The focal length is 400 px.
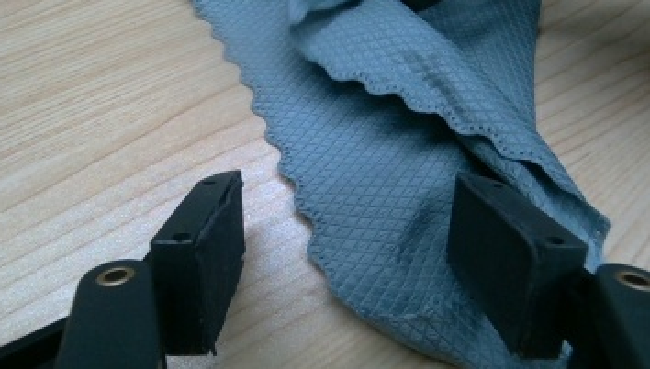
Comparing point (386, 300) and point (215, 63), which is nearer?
point (386, 300)

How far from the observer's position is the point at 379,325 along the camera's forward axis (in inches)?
3.67

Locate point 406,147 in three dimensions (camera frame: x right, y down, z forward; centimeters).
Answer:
(2.2, -1.0, 11.1)

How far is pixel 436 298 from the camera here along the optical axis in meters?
0.088

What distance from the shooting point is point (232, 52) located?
0.475 ft

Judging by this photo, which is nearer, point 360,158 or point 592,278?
point 592,278

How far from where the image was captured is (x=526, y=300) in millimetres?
68

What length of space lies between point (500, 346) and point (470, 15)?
120 millimetres

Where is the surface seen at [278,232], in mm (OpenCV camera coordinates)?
(-13, 13, 109)

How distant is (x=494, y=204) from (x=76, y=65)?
14.5 centimetres

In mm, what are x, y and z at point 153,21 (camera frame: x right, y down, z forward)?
(-67, -64, 152)

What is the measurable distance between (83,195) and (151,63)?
2.17 inches

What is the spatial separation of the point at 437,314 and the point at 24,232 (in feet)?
0.361

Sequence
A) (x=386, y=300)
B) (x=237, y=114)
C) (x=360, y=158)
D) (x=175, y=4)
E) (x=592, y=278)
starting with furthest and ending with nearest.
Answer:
(x=175, y=4) > (x=237, y=114) > (x=360, y=158) > (x=386, y=300) > (x=592, y=278)

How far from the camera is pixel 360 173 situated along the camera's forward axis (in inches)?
4.13

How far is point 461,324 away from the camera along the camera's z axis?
85mm

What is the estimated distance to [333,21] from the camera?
124 millimetres

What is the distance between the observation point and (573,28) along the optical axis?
15.8cm

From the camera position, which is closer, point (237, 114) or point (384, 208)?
point (384, 208)

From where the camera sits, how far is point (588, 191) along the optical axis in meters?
0.120

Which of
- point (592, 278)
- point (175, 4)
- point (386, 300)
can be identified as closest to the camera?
point (592, 278)

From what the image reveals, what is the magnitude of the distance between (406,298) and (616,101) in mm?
109

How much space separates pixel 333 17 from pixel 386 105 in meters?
0.033
